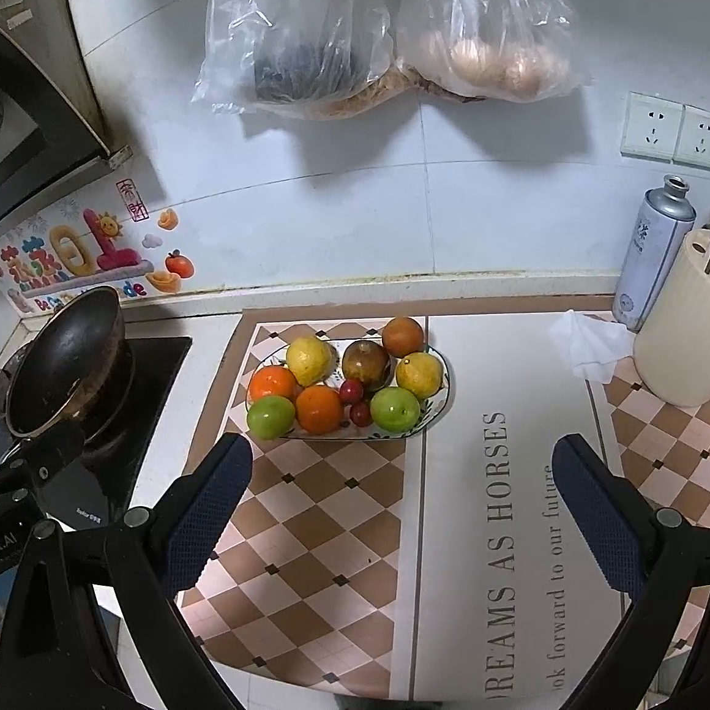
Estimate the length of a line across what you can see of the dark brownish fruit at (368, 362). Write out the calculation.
Physical span ≈ 5.6 cm
Endpoints: (351, 380), (383, 348)
Span in pixels = √((383 - 351)² + (380 - 348)²) = 45 px
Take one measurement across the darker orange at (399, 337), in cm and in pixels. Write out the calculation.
Physical span ≈ 5.4 cm
Endpoints: (382, 344), (422, 328)
Span in pixels = √((422 - 382)² + (344 - 328)²) = 43 px
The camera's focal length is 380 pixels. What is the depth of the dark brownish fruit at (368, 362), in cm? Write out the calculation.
Depth = focal length · physical span / span in pixels = 380 · 5.6 / 45 = 47.3 cm
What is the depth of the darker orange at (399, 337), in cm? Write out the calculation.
Depth = focal length · physical span / span in pixels = 380 · 5.4 / 43 = 47.7 cm
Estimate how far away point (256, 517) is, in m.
0.392
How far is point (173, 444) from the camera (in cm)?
46.7
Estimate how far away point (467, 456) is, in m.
0.424
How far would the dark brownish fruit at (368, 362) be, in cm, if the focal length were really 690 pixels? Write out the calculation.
Depth = focal length · physical span / span in pixels = 690 · 5.6 / 45 = 85.9 cm
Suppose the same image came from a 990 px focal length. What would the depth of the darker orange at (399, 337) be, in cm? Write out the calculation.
Depth = focal length · physical span / span in pixels = 990 · 5.4 / 43 = 124.3 cm
